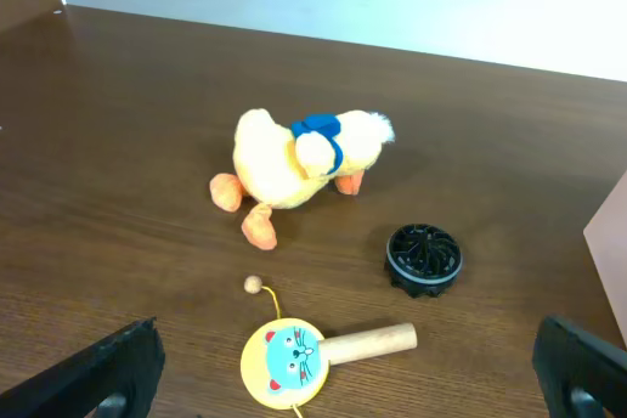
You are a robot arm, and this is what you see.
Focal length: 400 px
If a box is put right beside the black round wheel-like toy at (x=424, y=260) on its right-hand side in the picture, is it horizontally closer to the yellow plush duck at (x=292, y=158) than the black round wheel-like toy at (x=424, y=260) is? No.
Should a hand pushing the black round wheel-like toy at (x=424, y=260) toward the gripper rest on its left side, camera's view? No.
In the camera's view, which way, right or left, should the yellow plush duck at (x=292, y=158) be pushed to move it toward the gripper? Right.
